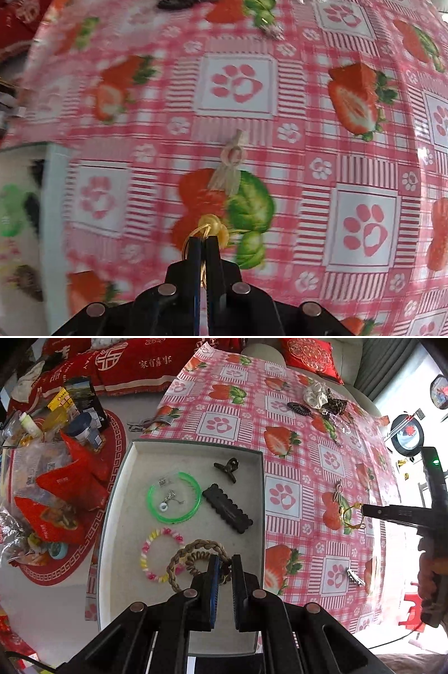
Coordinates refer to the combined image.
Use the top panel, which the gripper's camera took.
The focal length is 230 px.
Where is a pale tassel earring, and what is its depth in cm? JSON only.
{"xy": [231, 171], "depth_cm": 18.8}
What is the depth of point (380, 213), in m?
0.153
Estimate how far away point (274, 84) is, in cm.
18.9
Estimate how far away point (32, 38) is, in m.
0.300
